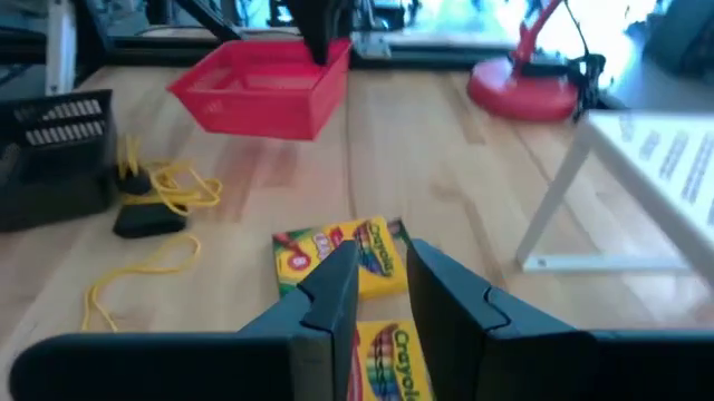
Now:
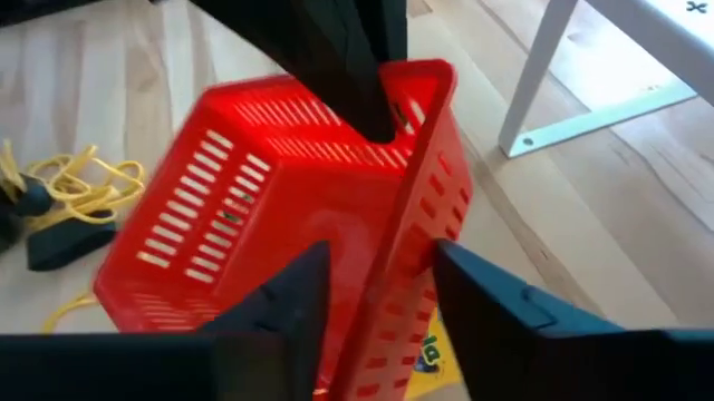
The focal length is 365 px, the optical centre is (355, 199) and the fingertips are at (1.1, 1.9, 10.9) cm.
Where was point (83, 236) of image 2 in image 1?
[162, 219]
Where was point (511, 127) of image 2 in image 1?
[527, 245]
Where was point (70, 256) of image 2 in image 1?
[145, 232]
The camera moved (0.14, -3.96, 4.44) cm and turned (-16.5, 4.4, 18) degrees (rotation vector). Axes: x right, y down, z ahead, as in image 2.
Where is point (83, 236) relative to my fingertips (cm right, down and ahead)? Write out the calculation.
In image 1: (162, 219)
Lens distortion: small
Corrected for the turn = (162, 219) rotated by (16.5, -4.4, -18) degrees = (124, 180)
Disparity in y = 180 - 236 = -56 px
Pixels from centre = 180 - 199 = -19 px
Depth = (focal length * move down - pixels from centre * move ahead) / disparity = (365 * (-3.96) - (-19) * 4.44) / (-56) = (-1445.4 - (-84.36)) / (-56) = -1361.04 / (-56) = 24.3 cm
Right of the camera ~ -18.3 cm
Down from the camera ~ 2.6 cm
Offset = (right, down, depth) - fingertips = (-18.3, 2.6, 24.3) - (1.1, 1.9, 10.9) = (-19.4, 0.7, 13.4) cm
Would the fingertips close on that exact spot? no
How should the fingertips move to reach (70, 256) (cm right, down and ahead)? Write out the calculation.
In image 1: (145, 232)
Lens distortion: small
Corrected for the turn = (145, 232) rotated by (16.5, -4.4, -18) degrees = (114, 198)
Disparity in y = 198 - 256 = -58 px
Pixels from centre = 198 - 199 = -1 px
Depth = (focal length * move down - pixels from centre * move ahead) / disparity = (365 * (-3.96) - (-1) * 4.44) / (-58) = (-1445.4 - (-4.44)) / (-58) = -1440.96 / (-58) = 24.8 cm
Right of the camera ~ -19.6 cm
Down from the camera ~ 4.0 cm
Offset = (right, down, depth) - fingertips = (-19.6, 4.0, 24.8) - (1.1, 1.9, 10.9) = (-20.7, 2.1, 13.9) cm
Would the fingertips close on that exact spot? no
